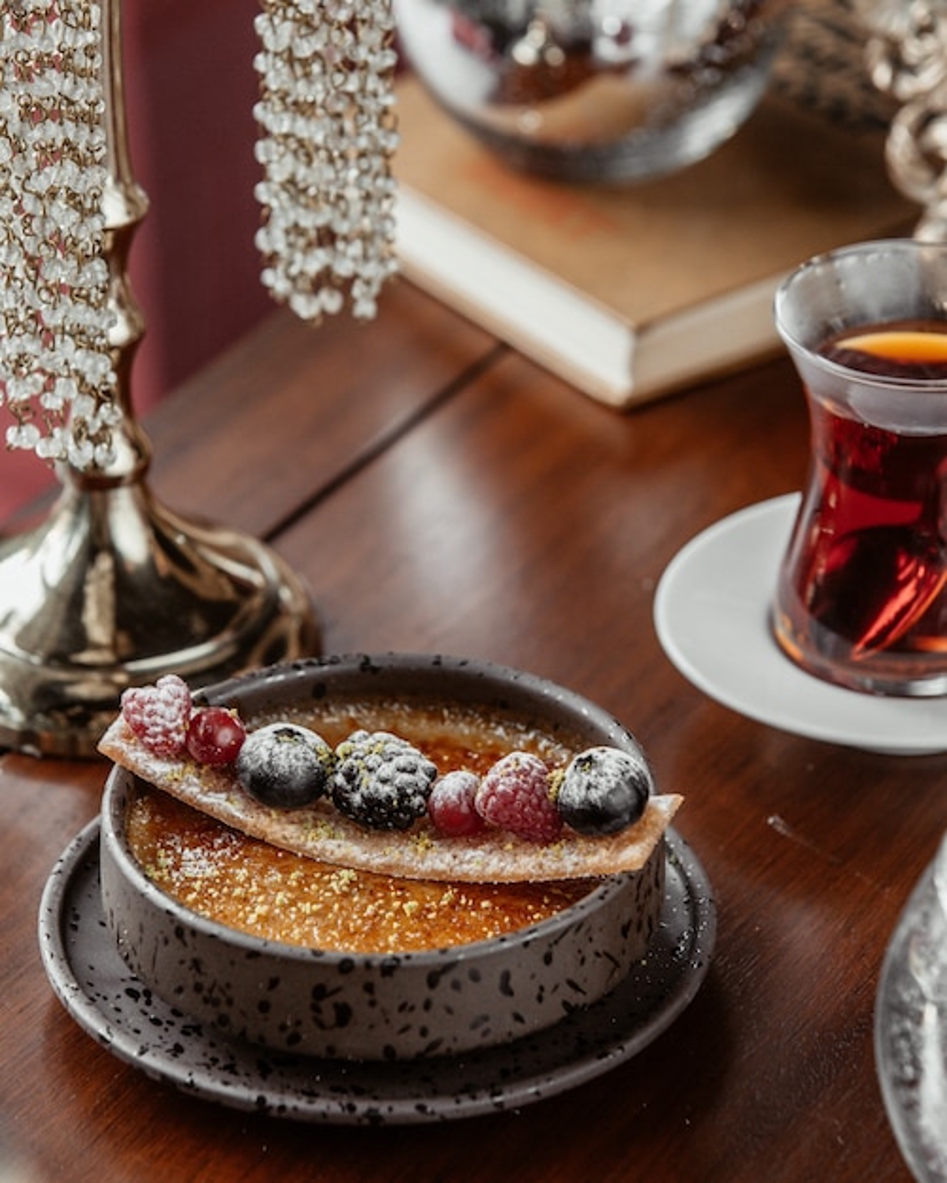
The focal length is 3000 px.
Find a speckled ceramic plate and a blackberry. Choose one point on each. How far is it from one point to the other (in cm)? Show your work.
Speckled ceramic plate: pixel (363, 1083), depth ≈ 66.4 cm
Blackberry: pixel (382, 781), depth ≈ 69.4 cm
Difference across the image ≈ 6.5 cm
Depth difference = 69.4 - 66.4 = 3.0 cm
Total distance = sqrt(difference across the image^2 + depth difference^2) = sqrt(6.5^2 + 3.0^2) = 7.2 cm
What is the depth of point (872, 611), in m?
0.810
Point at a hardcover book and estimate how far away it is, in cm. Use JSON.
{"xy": [634, 242], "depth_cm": 101.4}
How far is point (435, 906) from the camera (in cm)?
68.4
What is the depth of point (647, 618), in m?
0.869
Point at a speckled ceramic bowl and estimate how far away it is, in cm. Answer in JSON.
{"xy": [384, 983], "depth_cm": 65.4}
